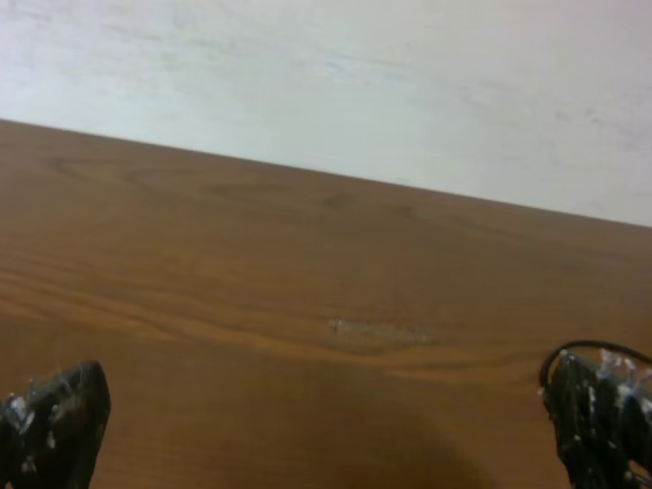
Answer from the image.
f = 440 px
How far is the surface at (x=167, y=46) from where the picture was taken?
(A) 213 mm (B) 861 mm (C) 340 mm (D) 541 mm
D
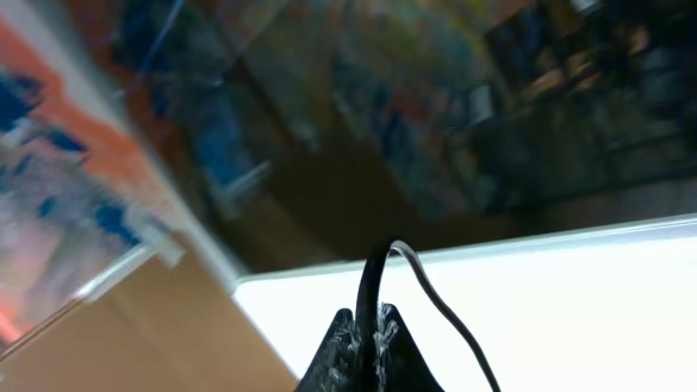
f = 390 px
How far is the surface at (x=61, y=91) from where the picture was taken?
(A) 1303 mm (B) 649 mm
A
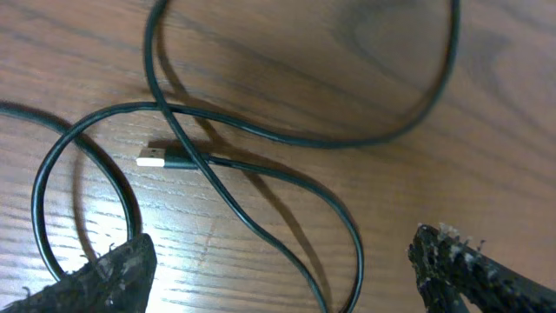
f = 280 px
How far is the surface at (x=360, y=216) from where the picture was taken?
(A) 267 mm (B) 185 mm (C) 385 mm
B
